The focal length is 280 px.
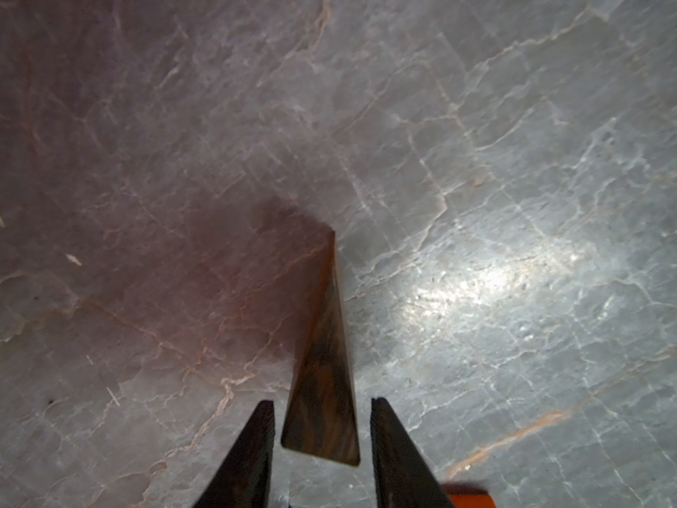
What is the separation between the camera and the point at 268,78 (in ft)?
0.276

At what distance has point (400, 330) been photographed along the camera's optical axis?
0.355ft

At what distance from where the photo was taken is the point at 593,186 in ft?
0.308

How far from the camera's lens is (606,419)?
0.120 m

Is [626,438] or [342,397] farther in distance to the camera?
[626,438]

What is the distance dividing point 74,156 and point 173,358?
3.00 inches

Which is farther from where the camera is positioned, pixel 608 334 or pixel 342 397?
pixel 608 334

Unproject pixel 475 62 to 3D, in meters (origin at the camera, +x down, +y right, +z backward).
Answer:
(-0.052, 0.039, -0.084)

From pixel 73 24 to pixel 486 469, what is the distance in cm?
21.3

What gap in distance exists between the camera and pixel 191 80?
8.4 cm

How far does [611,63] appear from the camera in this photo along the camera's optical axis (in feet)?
0.276

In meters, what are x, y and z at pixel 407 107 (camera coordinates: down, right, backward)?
(-0.041, 0.020, -0.087)

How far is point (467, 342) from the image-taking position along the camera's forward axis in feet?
0.360

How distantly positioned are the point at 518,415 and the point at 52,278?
0.189 m

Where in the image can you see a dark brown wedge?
(326, 352)

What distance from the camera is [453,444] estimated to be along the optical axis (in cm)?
12.4

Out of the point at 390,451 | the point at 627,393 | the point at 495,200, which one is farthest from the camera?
the point at 627,393

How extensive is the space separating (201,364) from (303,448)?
54mm
